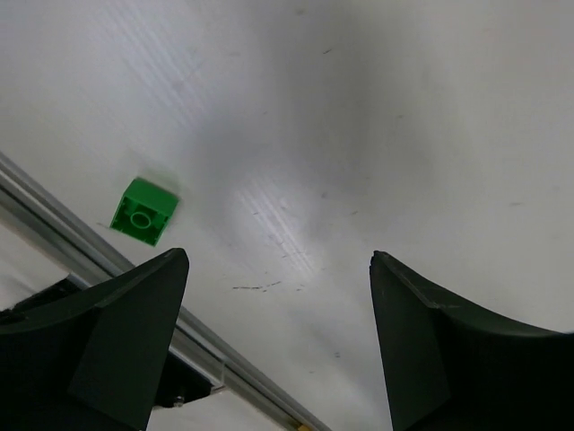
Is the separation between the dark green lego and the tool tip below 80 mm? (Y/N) N.
